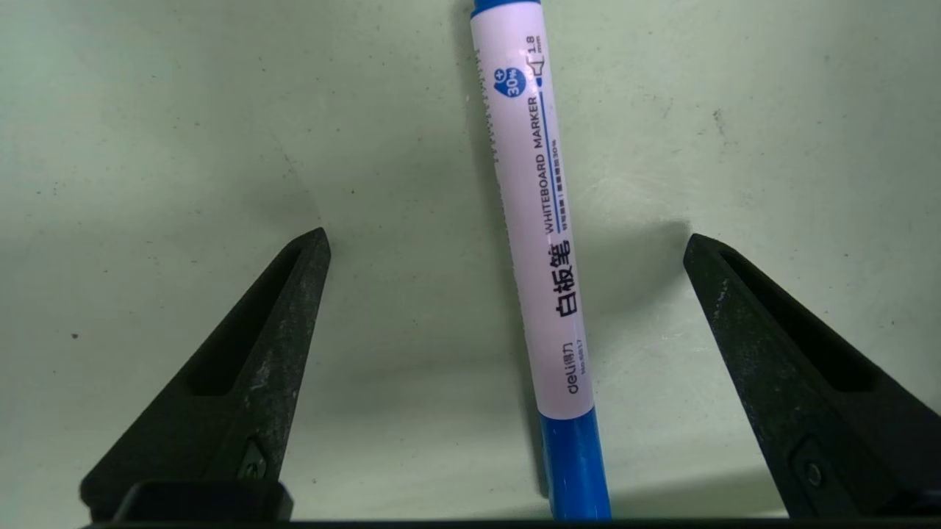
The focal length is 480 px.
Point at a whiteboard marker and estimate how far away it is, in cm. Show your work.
Pixel: (537, 242)
Edge pixels: (513, 264), (574, 254)
Apparent span = √((574 - 513)² + (264 - 254)²) = 62 px
True span ≈ 1.5 cm
Depth = focal length × true span / apparent span = 480 × 1.5 / 62 = 11.6 cm
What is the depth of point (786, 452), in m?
0.082
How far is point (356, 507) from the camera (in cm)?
14.6
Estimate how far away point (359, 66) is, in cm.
11.5
